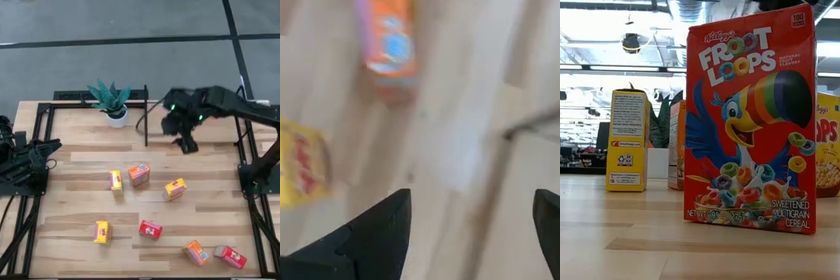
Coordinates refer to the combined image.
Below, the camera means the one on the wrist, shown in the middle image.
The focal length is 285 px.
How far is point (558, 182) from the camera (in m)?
0.324
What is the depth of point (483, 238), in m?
0.355
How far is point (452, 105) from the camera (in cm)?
35.9
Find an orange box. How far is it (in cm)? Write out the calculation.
Pixel: (387, 41)
Edges: (362, 39), (413, 38)
Size in the image = √((413 - 362)² + (39 - 38)²) = 51 px
Physical size ≈ 4.1 cm
Depth = focal length · physical size / size in the image = 285 · 4.1 / 51 = 22.9 cm
